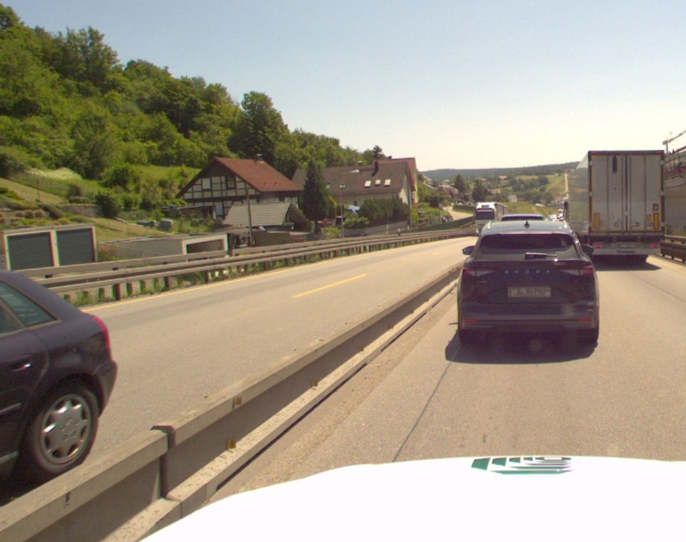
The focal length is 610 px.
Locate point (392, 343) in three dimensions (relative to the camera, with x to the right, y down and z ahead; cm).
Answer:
(72, 94, 824)

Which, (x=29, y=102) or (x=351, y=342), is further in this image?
(x=29, y=102)

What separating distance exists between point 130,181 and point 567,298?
72.5 m

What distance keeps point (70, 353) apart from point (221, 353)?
4073 mm

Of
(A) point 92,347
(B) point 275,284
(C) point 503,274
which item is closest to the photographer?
(A) point 92,347

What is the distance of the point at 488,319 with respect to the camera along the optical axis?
692 centimetres

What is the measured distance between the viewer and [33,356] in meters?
4.39

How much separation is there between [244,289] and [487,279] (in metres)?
11.3

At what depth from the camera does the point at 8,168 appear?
218 ft

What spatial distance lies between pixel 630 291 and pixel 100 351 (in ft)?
36.6

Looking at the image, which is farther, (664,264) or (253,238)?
(253,238)

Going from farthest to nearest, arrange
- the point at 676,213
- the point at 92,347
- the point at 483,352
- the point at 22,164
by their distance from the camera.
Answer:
the point at 22,164, the point at 676,213, the point at 483,352, the point at 92,347

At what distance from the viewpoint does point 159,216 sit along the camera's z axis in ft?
214

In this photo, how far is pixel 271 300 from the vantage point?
47.7 feet

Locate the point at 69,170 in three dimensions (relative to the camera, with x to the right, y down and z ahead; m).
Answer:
(-27.45, -11.01, 75.32)

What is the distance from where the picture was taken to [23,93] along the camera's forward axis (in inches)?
3037

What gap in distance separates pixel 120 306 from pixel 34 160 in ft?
235

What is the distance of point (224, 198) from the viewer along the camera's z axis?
7351 centimetres

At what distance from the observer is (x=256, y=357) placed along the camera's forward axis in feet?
26.9

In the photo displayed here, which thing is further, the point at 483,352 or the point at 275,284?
the point at 275,284

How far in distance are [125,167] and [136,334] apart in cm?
7220

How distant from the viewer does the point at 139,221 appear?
65037mm

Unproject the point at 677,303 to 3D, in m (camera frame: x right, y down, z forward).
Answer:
(6.25, 0.65, 10.41)
